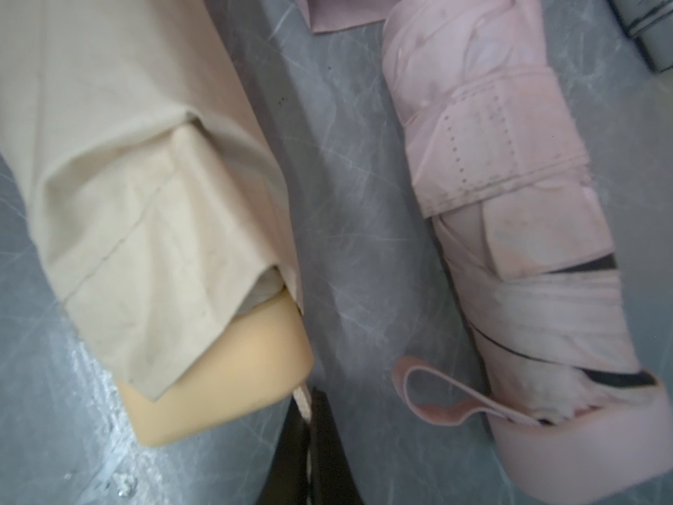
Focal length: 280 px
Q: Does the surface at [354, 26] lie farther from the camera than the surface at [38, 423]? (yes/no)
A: yes
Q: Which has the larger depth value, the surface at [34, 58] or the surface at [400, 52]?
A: the surface at [400, 52]
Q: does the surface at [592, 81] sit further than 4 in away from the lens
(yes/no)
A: yes
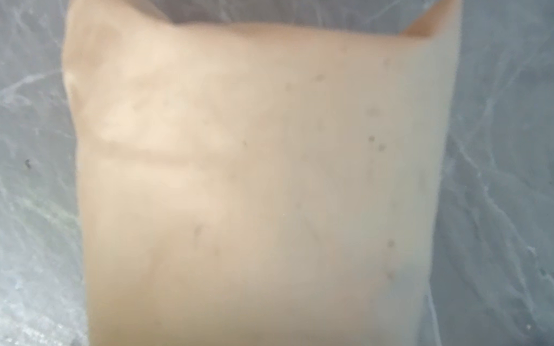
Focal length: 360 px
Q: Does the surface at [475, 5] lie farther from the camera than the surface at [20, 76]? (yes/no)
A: yes
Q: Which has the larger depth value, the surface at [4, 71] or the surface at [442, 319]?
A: the surface at [442, 319]
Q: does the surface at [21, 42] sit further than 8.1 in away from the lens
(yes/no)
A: no
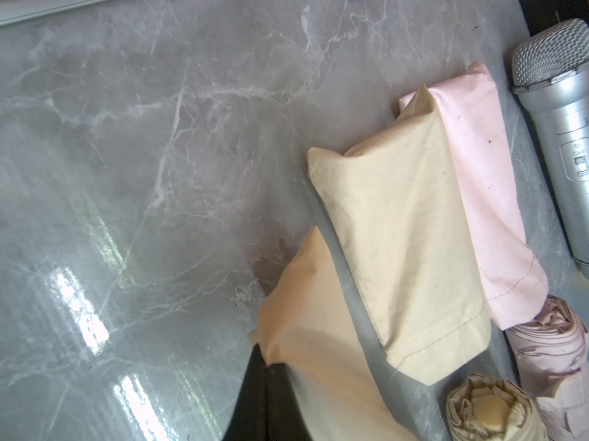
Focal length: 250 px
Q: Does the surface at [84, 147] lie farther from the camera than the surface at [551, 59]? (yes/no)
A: no
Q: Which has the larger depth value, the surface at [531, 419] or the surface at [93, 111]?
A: the surface at [531, 419]
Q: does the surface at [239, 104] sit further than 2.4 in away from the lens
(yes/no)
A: yes
